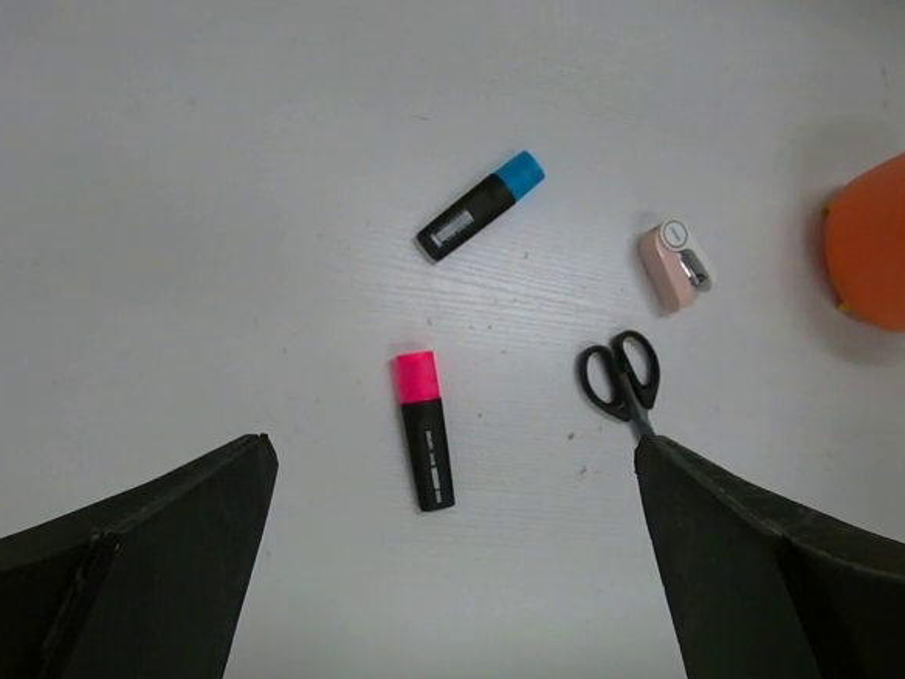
For a person standing where the camera is and facing the same way, which hand, left or right, is nearer to the scissors?
[A] right [B] left
[A] right
Laying a cloth over one half of the frame, right or left, which half leaves the scissors covered?
[A] left [B] right
[B] right
